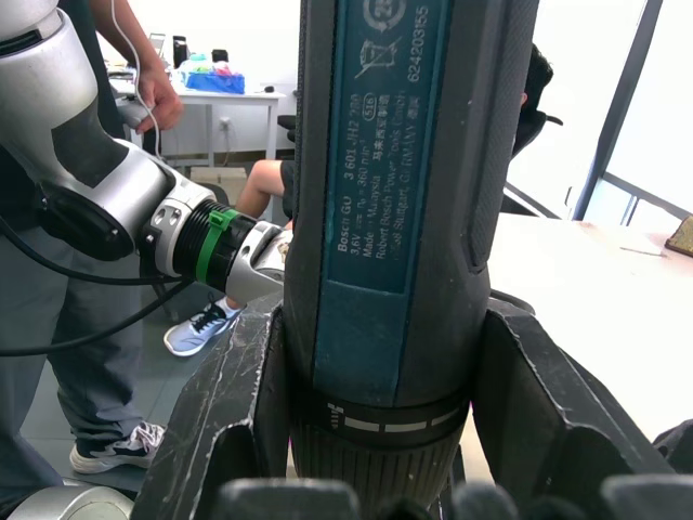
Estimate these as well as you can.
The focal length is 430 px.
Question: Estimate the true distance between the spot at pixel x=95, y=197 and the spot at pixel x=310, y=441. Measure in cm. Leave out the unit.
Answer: 23.3

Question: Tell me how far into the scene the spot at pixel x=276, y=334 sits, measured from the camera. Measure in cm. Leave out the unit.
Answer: 7.6

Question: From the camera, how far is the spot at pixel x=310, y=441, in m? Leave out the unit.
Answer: 0.082

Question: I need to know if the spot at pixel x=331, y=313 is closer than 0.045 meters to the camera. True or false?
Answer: false

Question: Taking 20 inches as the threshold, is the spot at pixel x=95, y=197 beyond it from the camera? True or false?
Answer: false

